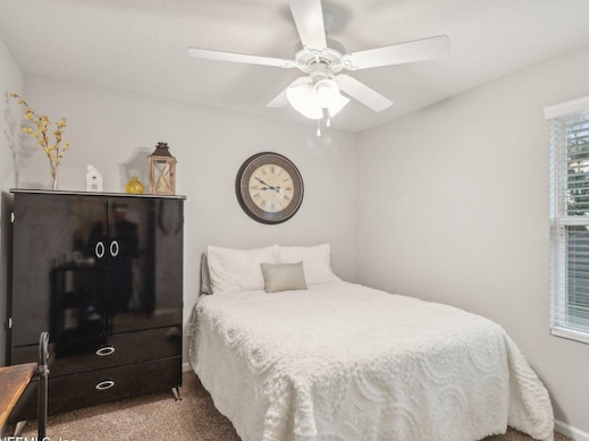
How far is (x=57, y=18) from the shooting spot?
198cm

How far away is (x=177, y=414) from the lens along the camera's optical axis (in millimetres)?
2450

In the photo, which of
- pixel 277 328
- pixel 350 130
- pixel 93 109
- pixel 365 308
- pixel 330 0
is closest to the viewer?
pixel 330 0

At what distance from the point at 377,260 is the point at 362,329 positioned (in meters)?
1.85

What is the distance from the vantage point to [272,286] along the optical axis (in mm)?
3044

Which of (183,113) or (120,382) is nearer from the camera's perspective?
(120,382)

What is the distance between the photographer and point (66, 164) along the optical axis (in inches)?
110

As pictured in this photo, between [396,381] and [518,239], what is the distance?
57.8 inches

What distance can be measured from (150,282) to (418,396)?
78.3 inches

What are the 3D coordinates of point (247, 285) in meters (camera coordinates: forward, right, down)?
(3.09, -0.41, 0.58)

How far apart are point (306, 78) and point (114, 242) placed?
1.77 metres

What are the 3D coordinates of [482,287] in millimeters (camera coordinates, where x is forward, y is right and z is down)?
(2599, 1484, 527)

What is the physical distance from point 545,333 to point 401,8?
2.23m

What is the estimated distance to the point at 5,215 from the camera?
2.34m

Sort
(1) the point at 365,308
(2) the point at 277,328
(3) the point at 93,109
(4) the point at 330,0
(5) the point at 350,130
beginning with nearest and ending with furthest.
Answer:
(4) the point at 330,0 < (2) the point at 277,328 < (1) the point at 365,308 < (3) the point at 93,109 < (5) the point at 350,130

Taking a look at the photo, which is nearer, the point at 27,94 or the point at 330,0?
the point at 330,0

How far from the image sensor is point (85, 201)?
245 cm

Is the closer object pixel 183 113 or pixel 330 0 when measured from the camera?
pixel 330 0

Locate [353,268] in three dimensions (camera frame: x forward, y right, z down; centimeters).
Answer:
(407, 72, 57)

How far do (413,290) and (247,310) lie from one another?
66.1 inches

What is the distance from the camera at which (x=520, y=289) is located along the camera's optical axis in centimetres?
234

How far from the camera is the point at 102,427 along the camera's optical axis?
2298 mm

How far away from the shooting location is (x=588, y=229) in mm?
2037
